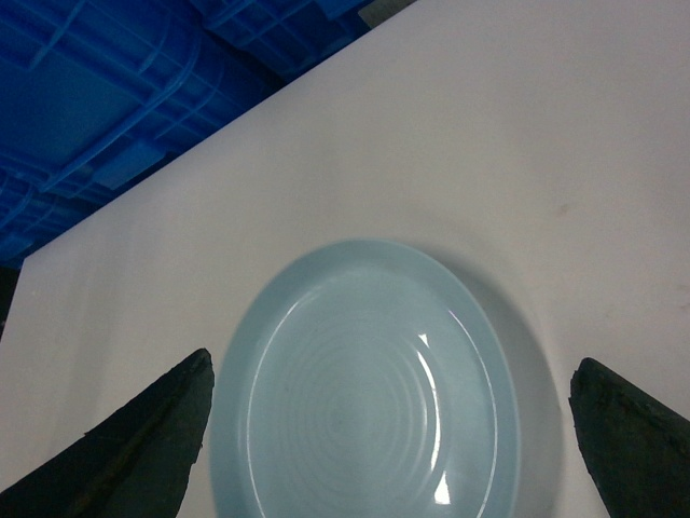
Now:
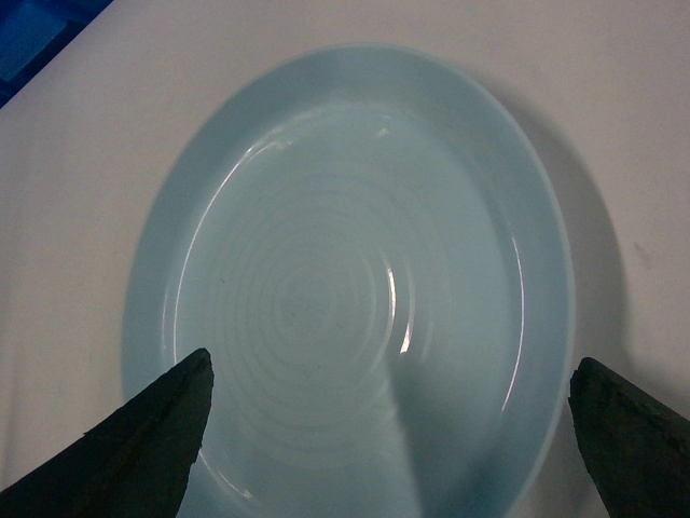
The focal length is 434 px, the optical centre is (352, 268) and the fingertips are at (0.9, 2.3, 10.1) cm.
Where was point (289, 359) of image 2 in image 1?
[336, 456]
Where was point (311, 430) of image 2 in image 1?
[351, 511]
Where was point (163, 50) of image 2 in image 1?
[240, 191]
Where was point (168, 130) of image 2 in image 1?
[243, 257]
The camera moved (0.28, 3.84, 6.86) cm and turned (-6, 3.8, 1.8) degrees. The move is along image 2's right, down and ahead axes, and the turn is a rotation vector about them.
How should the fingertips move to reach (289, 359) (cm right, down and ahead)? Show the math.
In image 1: (336, 456)
Lens distortion: small
Corrected for the turn = (336, 456) rotated by (6, -3.8, -1.8) degrees = (313, 406)
Shift in y = 406 - 359 = 47 px
Pixels from centre = 406 - 268 = 138 px
Depth = (focal length * move down - pixels from centre * move ahead) / shift = (434 * 3.84 - 138 * 6.86) / 47 = (1666.56 - 946.68) / 47 = 719.88 / 47 = 15.3 cm
Right of the camera = (x - centre x) * depth / focal length = (289 - 352) * 15.3 / 434 = -2.2 cm
Down from the camera = (y - centre y) * depth / focal length = (359 - 268) * 15.3 / 434 = 3.2 cm
Offset = (right, down, depth) - fingertips = (-2.2, 3.2, 15.3) - (0.9, 2.3, 10.1) = (-3.1, 0.9, 5.2) cm
Between the fingers? no
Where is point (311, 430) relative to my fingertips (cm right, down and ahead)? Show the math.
In image 1: (351, 511)
Lens distortion: small, but the shift is too small to rely on once the turn is undone
Estimated depth ≈ 14.6 cm
Right of the camera = (x - centre x) * depth / focal length = (311 - 352) * 14.6 / 434 = -1.4 cm
Down from the camera = (y - centre y) * depth / focal length = (430 - 268) * 14.6 / 434 = 5.4 cm
Offset = (right, down, depth) - fingertips = (-1.4, 5.4, 14.6) - (0.9, 2.3, 10.1) = (-2.3, 3.1, 4.5) cm
Between the fingers? no
